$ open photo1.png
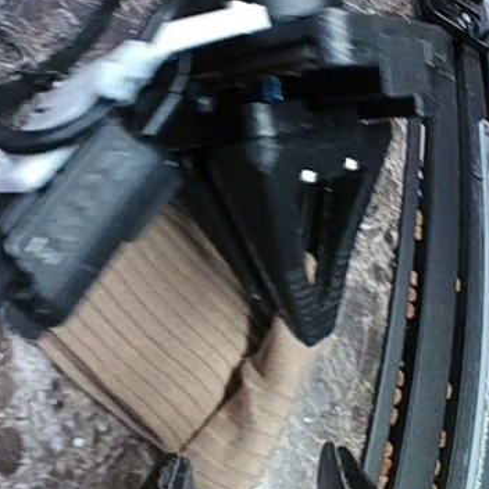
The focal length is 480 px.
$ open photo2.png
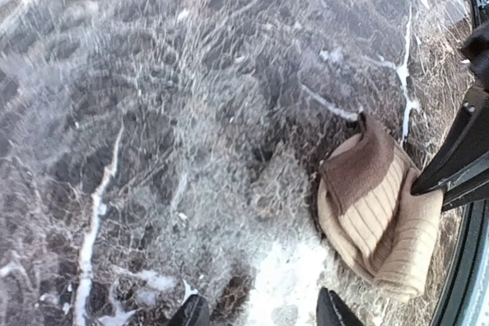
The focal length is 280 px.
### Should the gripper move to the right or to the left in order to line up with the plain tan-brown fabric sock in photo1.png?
Left.

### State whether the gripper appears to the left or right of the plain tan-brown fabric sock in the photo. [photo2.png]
Left.

